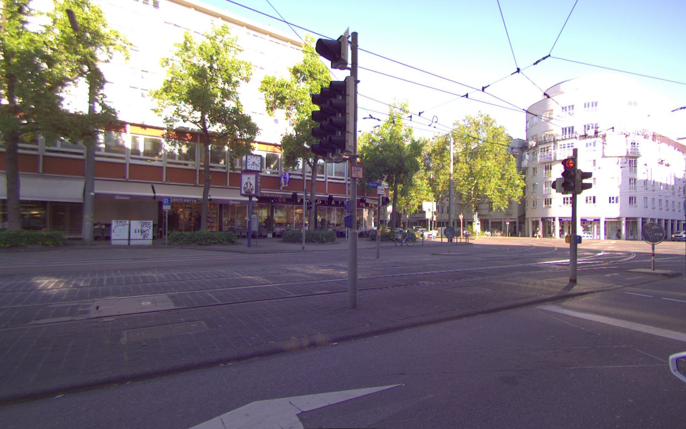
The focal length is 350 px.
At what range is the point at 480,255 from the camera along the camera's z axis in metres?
15.4

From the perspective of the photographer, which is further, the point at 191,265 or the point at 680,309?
the point at 191,265

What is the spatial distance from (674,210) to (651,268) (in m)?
74.3

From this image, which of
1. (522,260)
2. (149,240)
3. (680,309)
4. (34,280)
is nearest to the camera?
(680,309)

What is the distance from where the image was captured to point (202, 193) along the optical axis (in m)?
23.1

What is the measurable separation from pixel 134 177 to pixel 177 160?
3.04 meters

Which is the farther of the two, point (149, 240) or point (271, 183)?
point (271, 183)

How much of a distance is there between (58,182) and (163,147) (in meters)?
6.49

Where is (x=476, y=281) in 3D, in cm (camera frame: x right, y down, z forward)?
(304, 144, 820)

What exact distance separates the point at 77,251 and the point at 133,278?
10.8 m

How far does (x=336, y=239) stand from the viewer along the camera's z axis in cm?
2668

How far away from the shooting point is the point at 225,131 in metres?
23.7

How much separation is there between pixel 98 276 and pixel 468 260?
11.3 meters

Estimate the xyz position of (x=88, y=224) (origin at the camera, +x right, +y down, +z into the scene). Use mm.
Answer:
(-14422, 385, 19712)

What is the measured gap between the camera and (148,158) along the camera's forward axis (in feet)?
81.7

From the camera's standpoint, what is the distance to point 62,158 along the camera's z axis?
22.2 m

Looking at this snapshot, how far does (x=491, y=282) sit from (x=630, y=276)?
16.1 feet

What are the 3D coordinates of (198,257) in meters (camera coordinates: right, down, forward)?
(-5.71, 1.51, 13.66)

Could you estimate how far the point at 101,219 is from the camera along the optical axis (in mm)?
24899

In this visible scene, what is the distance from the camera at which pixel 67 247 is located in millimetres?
16949

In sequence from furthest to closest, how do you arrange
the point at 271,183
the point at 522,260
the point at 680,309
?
1. the point at 271,183
2. the point at 522,260
3. the point at 680,309

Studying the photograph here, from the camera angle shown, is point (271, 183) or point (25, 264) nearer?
point (25, 264)

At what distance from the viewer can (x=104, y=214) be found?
24992 millimetres
